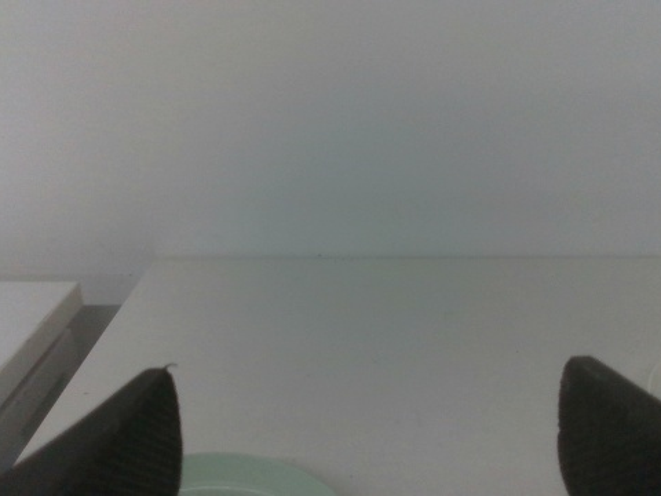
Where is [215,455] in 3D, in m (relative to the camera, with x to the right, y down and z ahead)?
(-0.068, 0.124, 0.376)

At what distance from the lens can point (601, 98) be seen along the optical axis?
57.3cm

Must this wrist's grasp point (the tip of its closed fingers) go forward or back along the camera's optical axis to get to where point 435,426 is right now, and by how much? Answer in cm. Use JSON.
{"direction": "forward", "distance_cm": 29.0}

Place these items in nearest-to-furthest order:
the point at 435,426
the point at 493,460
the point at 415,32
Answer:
1. the point at 493,460
2. the point at 435,426
3. the point at 415,32

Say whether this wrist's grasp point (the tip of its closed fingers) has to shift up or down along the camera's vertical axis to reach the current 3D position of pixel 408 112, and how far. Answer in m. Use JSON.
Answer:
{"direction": "up", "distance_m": 0.159}

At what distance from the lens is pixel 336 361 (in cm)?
48.0

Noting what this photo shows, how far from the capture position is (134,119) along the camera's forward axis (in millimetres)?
605

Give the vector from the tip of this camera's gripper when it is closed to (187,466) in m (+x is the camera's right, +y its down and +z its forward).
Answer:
(-0.091, 0.097, 0.251)

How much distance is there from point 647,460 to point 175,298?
0.53 m

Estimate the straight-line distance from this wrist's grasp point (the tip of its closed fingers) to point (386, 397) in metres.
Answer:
0.33

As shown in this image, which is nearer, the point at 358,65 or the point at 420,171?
the point at 358,65

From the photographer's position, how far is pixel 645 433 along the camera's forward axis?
0.09 m

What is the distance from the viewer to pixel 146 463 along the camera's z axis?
0.10 metres

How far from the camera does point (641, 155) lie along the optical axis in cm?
59.3

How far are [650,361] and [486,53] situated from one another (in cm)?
29.7

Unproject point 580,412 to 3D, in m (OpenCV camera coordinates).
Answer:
(0.043, 0.029, 0.108)

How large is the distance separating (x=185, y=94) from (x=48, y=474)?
0.55 m

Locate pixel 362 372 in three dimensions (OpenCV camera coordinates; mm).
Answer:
(24, 93, 466)

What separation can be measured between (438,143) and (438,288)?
0.14 meters

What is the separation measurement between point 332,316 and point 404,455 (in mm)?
176

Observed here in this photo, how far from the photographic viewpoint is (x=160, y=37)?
1.879 feet

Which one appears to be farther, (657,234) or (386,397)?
(657,234)

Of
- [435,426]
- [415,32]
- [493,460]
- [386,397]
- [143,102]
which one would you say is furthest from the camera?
[143,102]

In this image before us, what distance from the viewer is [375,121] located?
0.59 metres

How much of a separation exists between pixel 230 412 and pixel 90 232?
1.051ft

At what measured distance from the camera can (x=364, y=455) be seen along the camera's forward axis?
388mm
